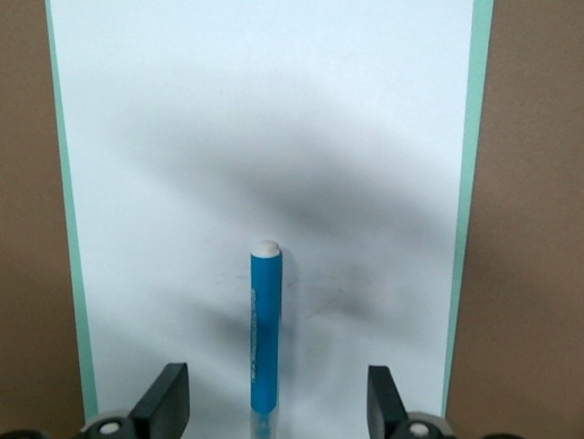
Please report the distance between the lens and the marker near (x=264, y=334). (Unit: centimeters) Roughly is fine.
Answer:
24 cm.
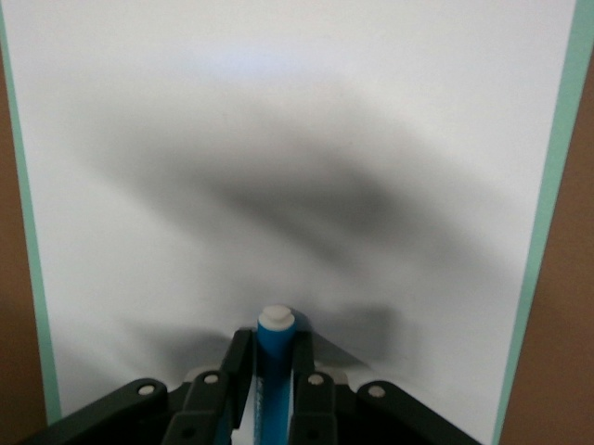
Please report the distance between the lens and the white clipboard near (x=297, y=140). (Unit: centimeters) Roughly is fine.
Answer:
14 cm.
